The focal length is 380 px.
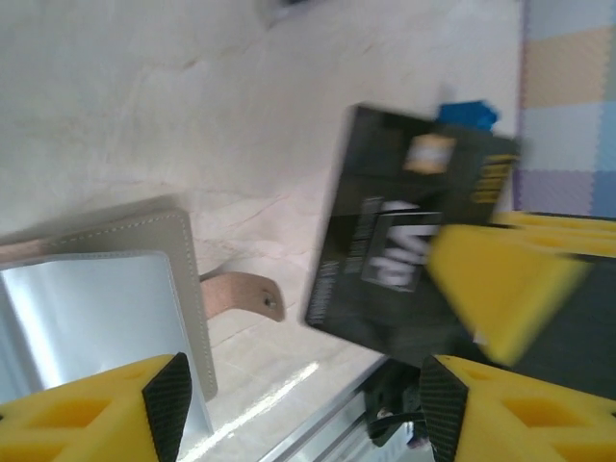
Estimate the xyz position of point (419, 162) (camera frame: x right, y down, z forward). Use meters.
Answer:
(0.036, -0.022, 0.118)

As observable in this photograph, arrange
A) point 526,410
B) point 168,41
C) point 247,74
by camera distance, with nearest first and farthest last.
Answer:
point 526,410, point 168,41, point 247,74

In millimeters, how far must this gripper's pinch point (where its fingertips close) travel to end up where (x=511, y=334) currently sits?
56

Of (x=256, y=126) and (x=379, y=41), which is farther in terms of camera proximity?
(x=379, y=41)

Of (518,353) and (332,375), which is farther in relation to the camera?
(332,375)

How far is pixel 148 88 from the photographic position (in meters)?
0.16

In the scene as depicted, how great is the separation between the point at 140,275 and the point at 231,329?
2.65 inches

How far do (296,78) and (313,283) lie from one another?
0.14 m

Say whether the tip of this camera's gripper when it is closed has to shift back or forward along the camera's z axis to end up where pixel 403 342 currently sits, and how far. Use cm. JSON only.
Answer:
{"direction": "forward", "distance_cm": 4.2}

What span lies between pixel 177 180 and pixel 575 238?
157mm

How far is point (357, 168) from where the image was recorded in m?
0.12

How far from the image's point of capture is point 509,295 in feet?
0.33

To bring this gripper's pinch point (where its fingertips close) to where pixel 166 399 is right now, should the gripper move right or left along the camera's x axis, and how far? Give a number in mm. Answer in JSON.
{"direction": "left", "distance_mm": 29}

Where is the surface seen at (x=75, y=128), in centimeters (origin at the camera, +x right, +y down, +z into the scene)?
(-8.9, -4.1, 14.7)

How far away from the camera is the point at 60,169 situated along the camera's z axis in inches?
5.71

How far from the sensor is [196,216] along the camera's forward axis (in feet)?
0.62

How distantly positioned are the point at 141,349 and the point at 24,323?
4.7 centimetres

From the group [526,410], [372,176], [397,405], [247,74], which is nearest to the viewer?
[526,410]

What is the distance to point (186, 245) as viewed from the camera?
186 mm

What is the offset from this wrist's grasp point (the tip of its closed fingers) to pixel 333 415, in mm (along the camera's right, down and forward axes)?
(23, 106, 198)

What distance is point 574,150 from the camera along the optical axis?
508mm

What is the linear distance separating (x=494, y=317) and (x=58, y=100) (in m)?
0.17

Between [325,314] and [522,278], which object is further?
[325,314]

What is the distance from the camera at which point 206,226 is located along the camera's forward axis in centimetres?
19.3

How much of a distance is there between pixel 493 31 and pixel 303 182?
1.038 feet

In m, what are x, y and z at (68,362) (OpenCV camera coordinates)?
(-0.093, 0.052, 0.149)

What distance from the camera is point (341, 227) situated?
0.432 ft
